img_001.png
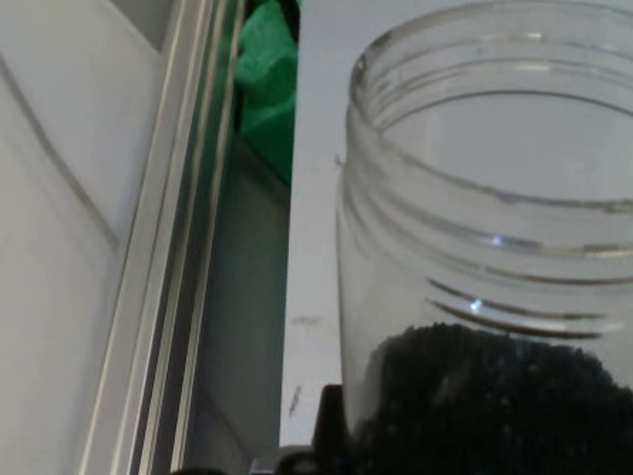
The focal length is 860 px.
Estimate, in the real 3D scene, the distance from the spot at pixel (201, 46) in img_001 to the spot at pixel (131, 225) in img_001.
around 23.2 cm
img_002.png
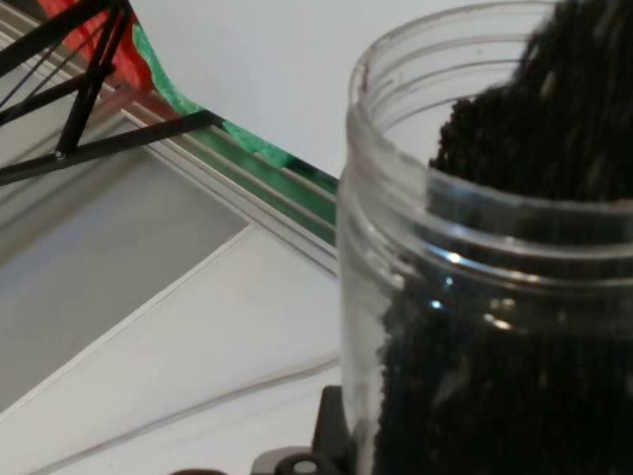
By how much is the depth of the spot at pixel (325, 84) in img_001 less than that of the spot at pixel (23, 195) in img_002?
46.8 cm
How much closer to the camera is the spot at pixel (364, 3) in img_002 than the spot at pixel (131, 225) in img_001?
24.7 cm
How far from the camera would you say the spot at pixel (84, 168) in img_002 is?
around 113.9 cm
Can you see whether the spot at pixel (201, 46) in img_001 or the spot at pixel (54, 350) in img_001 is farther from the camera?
the spot at pixel (201, 46) in img_001
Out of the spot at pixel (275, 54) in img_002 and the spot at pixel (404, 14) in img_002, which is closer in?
the spot at pixel (404, 14) in img_002
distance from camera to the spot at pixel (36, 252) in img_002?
around 104.3 cm
